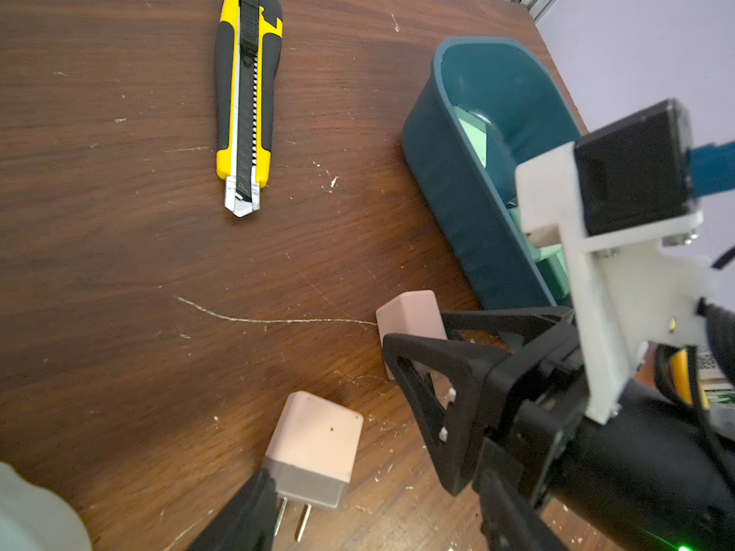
<question>What is the depth value of the point at 675,343? (Unit: mm) No need to be exact.</question>
<answer>It's 95 mm away.</answer>
<question>What's nearer the camera in this picture, the point at 482,322 or the point at 531,413?</question>
<answer>the point at 531,413</answer>
<question>Along the viewing direction, how far away is the point at 78,391? (Unit: mm) No need to be exact.</question>
<answer>The camera is 135 mm from the point at 78,391.</answer>
<question>Which is nearer in depth, the point at 731,120 or the point at 378,350?</question>
<answer>Pretty sure it's the point at 378,350.</answer>
